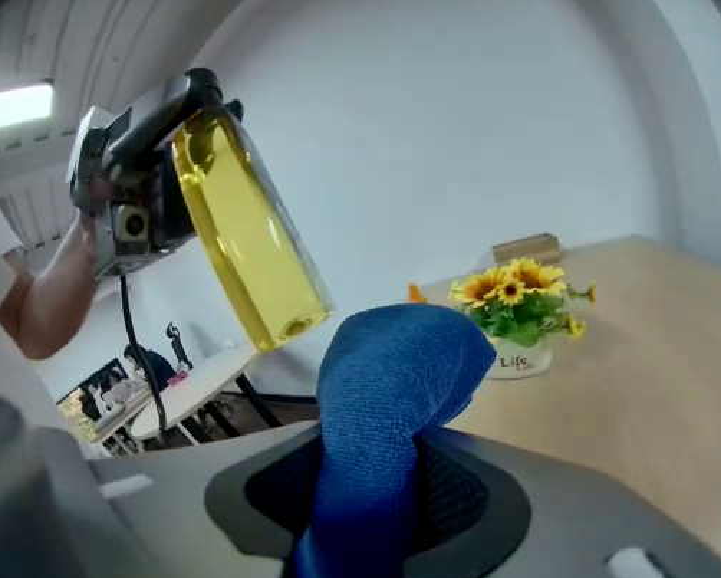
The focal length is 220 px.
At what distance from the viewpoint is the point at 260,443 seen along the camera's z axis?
0.065 meters

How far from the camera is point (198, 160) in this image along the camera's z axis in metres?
0.100

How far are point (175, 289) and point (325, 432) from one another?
106.43 inches

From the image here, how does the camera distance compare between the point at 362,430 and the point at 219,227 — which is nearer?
the point at 362,430

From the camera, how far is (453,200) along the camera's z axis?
0.776 m

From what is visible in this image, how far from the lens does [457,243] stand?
825 millimetres

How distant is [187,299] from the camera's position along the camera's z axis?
189.8cm

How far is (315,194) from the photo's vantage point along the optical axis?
3.293 feet

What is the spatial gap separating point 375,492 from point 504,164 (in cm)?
94.3

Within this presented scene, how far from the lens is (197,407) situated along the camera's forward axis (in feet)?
2.430

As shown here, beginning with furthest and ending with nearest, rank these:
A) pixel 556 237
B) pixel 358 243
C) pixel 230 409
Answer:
pixel 230 409 > pixel 358 243 > pixel 556 237

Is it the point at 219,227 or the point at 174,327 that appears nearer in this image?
the point at 219,227

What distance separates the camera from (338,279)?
1.125m

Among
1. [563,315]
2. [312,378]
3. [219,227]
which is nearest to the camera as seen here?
[219,227]

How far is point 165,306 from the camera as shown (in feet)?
7.359

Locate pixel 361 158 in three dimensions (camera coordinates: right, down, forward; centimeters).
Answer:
(0.0, -54.7, 85.9)

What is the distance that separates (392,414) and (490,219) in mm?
877

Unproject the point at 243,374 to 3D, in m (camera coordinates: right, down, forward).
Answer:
(-0.783, 0.548, 1.270)

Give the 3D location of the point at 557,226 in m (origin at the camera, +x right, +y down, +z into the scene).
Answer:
(0.726, -0.256, 0.631)

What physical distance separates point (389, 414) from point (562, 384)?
32.2 centimetres

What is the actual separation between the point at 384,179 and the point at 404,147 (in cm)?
14.7

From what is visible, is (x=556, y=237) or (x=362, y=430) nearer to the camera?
(x=362, y=430)

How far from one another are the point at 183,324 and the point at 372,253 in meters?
2.529
